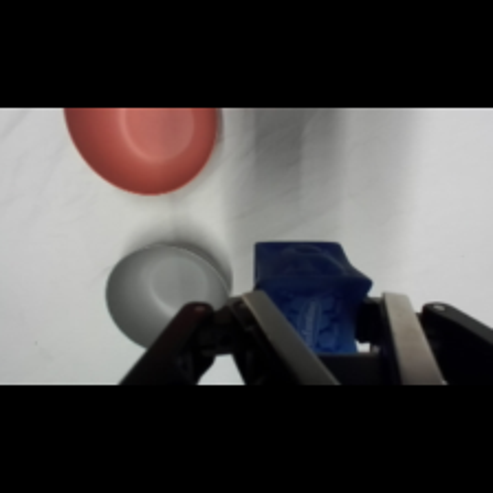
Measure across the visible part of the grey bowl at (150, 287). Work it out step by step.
True size ~ 15.4 cm
Edge pixels: (113, 314), (208, 263)
Size in pixels = sqrt((208 - 113)**2 + (314 - 263)**2) = 108 px
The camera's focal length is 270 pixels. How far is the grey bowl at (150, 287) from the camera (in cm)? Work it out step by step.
Distance from the camera = focal length * true size / size in pixels = 270 * 15.4 / 108 = 38.5 cm
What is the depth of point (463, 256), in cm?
39.6
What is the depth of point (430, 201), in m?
0.37
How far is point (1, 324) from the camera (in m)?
0.45
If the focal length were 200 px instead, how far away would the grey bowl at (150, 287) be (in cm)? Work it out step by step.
Distance from the camera = focal length * true size / size in pixels = 200 * 15.4 / 108 = 28.5 cm
